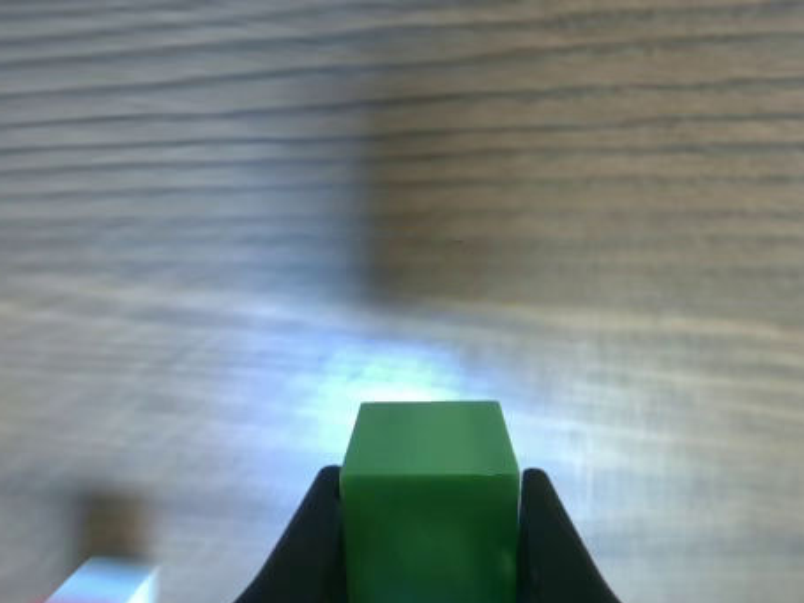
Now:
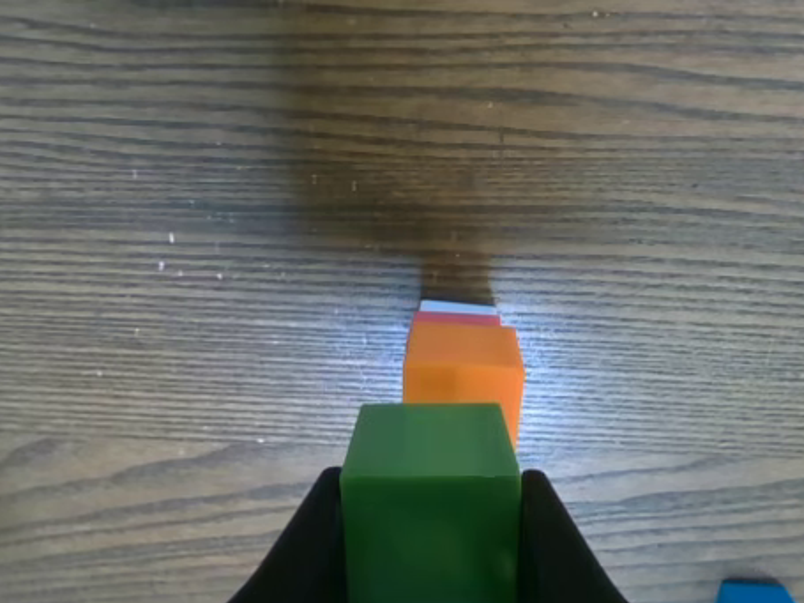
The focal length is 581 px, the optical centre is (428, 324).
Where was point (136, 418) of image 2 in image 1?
out of view
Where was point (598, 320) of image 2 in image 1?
hidden
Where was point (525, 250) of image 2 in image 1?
[175, 530]
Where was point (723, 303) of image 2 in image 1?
hidden
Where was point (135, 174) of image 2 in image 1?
out of view
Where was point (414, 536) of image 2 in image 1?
moved
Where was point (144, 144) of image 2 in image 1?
out of view
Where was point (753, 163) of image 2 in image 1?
hidden
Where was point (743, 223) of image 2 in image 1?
hidden
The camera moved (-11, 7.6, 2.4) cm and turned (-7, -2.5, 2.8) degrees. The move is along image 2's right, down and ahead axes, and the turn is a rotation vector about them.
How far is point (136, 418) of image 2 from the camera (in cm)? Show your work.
In image 1: out of view, so can't triangulate
Depth by eye ≈ 22.0 cm
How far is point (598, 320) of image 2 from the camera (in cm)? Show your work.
In image 1: hidden, so can't triangulate
Depth by eye ≈ 19.8 cm
